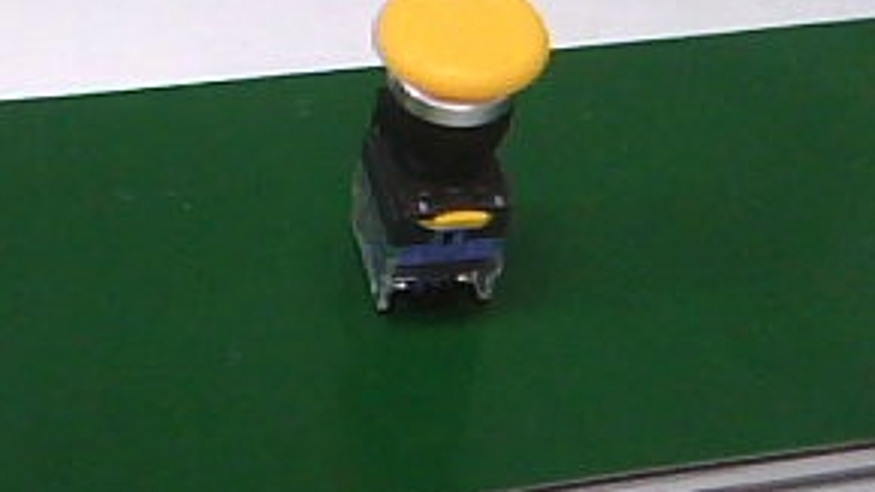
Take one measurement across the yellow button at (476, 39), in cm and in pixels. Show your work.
Real size ≈ 3.6 cm
Edges: (375, 39), (547, 39)
Size in pixels = 547 - 375 = 172 px
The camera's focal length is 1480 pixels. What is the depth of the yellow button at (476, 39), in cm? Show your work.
Depth = focal length × real size / size in pixels = 1480 × 3.6 / 172 = 31.0 cm
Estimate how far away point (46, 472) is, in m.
0.330
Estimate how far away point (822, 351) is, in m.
0.366
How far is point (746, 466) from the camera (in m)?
0.344
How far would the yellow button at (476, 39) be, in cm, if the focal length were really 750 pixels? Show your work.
Depth = focal length × real size / size in pixels = 750 × 3.6 / 172 = 15.7 cm
